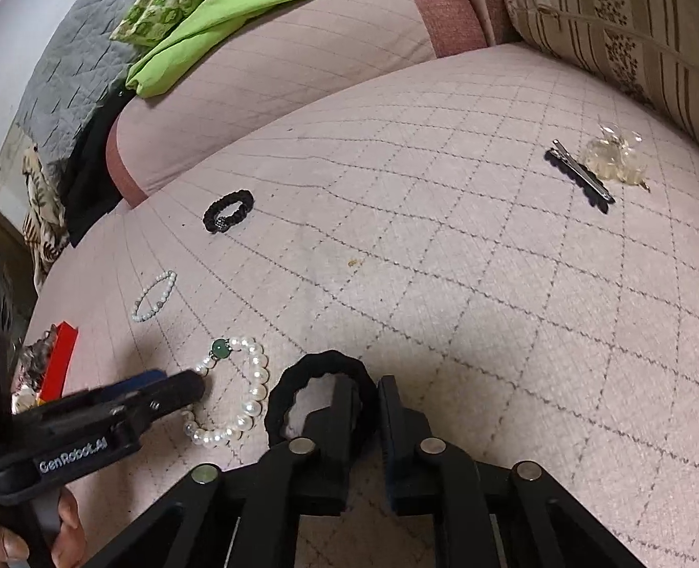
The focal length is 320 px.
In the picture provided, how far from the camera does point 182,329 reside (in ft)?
0.71

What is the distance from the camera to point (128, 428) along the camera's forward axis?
3.75 inches

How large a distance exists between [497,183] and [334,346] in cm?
13.9

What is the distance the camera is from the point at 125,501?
140 millimetres

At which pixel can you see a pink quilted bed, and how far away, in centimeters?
(469, 267), 14.8 centimeters

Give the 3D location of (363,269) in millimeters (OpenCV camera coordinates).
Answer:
(8, -8, 176)

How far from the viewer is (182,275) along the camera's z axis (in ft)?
0.87

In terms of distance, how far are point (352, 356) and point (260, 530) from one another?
0.338 feet

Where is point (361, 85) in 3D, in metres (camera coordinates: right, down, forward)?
(0.015, -0.292, 0.395)

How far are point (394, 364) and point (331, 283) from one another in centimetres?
6.5

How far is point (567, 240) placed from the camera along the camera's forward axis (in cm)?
13.3

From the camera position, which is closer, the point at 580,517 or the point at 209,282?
the point at 580,517

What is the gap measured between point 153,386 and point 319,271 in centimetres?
11.7

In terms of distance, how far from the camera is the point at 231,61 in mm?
404

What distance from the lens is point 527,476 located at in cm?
5.7

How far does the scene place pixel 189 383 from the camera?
0.15 metres

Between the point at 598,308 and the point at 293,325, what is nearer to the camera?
the point at 598,308

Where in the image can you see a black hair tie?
(285, 400)

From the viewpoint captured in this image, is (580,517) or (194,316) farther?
(194,316)
